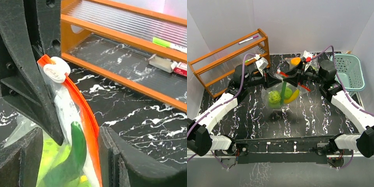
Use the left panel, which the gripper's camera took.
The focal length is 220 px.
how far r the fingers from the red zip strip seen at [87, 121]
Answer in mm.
18
